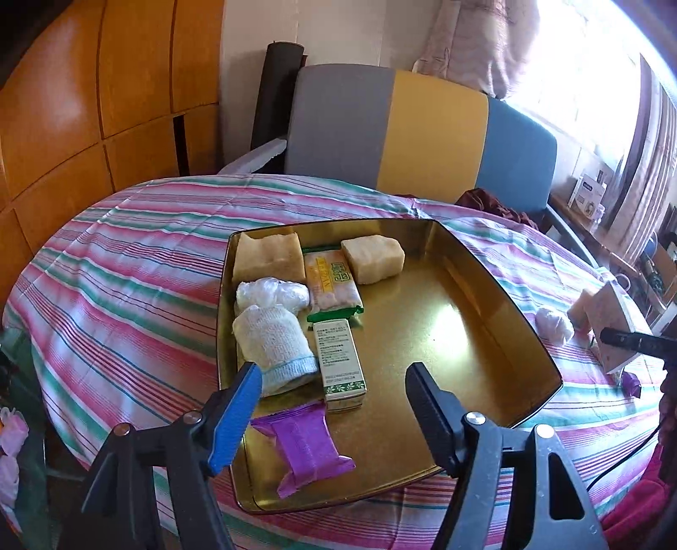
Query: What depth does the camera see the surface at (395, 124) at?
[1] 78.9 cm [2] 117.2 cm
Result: [1]
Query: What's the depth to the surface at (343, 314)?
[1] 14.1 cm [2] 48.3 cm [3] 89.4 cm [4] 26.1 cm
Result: [4]
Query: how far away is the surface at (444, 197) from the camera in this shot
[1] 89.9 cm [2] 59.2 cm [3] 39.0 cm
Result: [1]
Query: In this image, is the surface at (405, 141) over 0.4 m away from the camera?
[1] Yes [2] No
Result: [1]
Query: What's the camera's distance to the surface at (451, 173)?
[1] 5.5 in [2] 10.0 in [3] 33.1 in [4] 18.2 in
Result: [3]
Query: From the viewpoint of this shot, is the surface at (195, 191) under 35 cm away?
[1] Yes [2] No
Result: [2]
